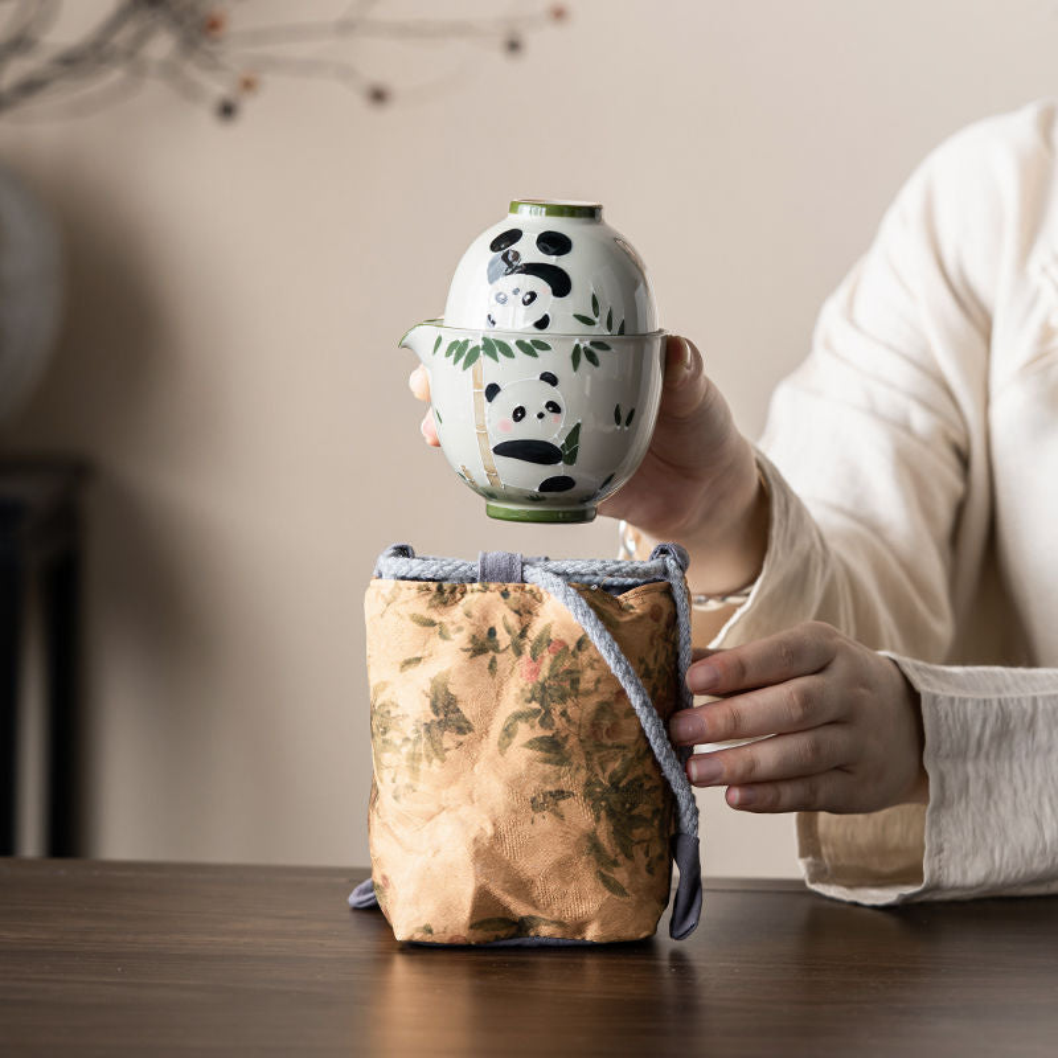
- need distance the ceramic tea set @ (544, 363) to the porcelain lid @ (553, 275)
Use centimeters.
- Around 3.0 centimeters, point to point.
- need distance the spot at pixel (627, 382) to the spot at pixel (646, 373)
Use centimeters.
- Around 1.1 centimeters, point to point.
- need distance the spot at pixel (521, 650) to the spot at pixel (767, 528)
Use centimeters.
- Around 21.7 centimeters, point to point.
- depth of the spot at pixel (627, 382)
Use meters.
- It's roughly 0.744 meters from the lens.
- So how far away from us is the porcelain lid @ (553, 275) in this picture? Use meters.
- The porcelain lid @ (553, 275) sits about 0.732 meters away.
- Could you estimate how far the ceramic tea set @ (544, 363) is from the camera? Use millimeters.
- It's about 733 millimeters away.
